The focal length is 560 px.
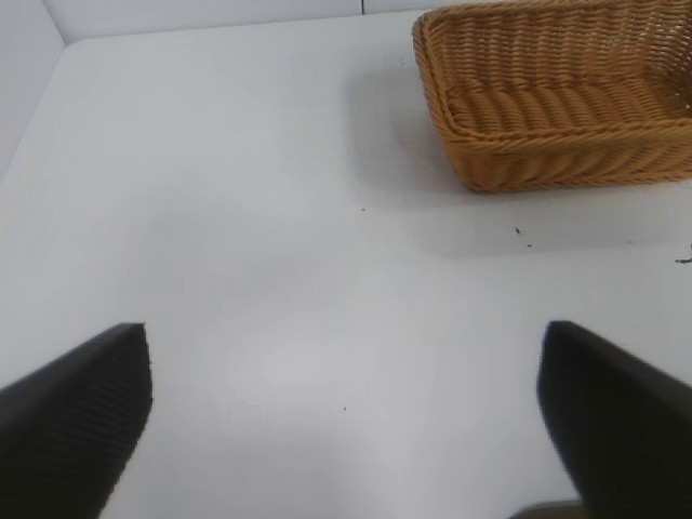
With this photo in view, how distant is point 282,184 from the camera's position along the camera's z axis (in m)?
0.458

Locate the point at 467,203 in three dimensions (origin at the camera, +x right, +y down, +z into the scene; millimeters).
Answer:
(90, -33, 439)

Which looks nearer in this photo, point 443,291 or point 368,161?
point 443,291

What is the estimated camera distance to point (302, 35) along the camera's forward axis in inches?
23.32

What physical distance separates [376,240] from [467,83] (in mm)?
189

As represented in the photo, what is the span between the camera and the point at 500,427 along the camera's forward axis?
0.335 meters

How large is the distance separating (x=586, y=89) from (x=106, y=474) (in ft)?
1.671

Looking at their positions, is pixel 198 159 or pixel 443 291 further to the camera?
pixel 198 159

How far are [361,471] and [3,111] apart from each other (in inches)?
16.54

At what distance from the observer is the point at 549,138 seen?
362 millimetres

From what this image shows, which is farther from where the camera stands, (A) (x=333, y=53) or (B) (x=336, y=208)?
(A) (x=333, y=53)

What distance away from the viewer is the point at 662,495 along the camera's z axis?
0.264 feet

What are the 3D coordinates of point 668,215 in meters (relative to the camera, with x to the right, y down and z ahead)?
(0.239, -0.022, 0.426)

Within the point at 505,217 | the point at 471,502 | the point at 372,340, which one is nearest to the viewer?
the point at 471,502

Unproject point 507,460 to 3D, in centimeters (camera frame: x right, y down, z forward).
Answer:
(8.9, 12.4, 32.4)

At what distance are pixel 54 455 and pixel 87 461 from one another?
1.1 cm

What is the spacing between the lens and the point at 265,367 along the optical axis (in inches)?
14.17

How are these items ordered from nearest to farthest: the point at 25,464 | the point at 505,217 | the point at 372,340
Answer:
the point at 25,464 → the point at 372,340 → the point at 505,217

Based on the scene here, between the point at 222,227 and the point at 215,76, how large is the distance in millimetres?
197

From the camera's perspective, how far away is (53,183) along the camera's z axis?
46.6 cm

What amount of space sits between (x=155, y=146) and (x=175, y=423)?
256mm

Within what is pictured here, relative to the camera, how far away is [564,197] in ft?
1.441

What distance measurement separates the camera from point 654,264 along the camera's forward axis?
400mm
